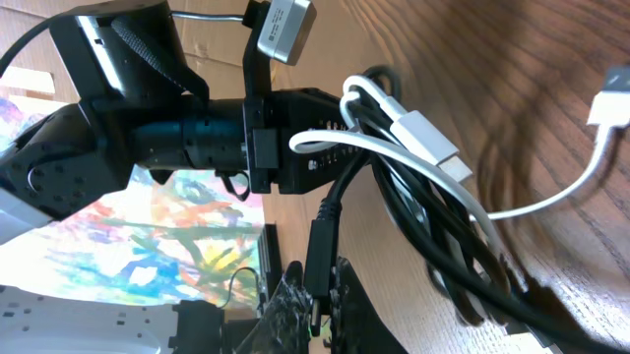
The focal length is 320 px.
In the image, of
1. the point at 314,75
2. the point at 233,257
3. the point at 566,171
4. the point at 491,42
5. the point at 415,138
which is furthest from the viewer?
the point at 233,257

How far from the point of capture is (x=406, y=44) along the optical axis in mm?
303

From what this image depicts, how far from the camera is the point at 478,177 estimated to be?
0.685ft

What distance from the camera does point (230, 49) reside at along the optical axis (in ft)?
2.363

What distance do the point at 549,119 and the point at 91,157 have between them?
0.902 feet

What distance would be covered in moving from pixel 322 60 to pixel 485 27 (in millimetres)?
310

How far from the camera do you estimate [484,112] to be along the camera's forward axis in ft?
0.691

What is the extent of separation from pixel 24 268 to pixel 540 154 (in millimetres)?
1546

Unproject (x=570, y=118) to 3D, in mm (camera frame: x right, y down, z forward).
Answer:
(133, -29, 162)

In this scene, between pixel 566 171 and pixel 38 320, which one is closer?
pixel 566 171

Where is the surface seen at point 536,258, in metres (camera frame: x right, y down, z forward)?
(0.120, 0.044, 0.169)

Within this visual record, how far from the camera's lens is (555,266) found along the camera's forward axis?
0.524ft

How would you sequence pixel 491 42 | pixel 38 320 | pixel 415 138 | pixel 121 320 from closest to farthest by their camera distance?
pixel 415 138 < pixel 491 42 < pixel 38 320 < pixel 121 320

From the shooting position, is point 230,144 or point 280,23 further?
point 230,144

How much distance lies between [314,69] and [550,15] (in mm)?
384

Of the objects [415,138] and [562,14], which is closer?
[415,138]

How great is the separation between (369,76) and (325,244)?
0.302 meters

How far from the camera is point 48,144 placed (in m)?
0.204

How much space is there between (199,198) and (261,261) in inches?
21.54

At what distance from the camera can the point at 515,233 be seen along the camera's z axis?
181 millimetres

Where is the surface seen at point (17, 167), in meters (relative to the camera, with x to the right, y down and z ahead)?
(-0.194, -0.005, 0.208)

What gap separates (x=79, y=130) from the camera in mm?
208

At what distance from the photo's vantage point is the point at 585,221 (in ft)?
0.495
